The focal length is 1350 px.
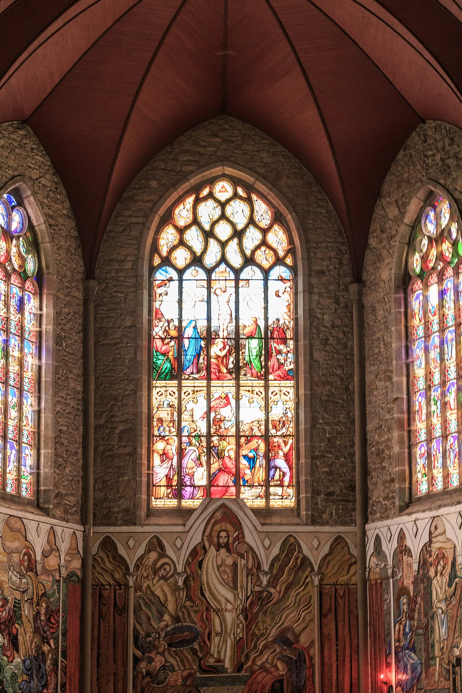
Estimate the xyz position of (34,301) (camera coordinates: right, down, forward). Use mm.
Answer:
(-2872, -655, 19745)

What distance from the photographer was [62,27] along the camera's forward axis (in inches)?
702

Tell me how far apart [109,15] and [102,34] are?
407mm

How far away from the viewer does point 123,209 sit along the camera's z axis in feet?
68.3

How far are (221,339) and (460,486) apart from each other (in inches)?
183

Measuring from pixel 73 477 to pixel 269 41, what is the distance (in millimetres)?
6888

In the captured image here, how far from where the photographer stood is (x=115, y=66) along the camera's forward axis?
1940 cm

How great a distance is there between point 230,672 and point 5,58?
29.3 ft

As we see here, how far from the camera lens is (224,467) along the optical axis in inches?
797

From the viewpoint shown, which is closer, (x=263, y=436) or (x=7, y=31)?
(x=7, y=31)

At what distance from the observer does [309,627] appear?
63.1 ft

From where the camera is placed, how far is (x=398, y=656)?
18.5 metres

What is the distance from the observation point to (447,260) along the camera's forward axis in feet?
62.6

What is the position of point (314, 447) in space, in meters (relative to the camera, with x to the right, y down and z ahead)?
(1.24, 1.49, 19.99)

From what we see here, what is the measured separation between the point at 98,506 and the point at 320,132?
6465 mm

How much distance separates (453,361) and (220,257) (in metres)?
4.38

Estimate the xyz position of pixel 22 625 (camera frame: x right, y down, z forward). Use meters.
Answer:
(-2.76, 3.69, 17.92)

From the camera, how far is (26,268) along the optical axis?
1967cm

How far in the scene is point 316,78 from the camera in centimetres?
1969
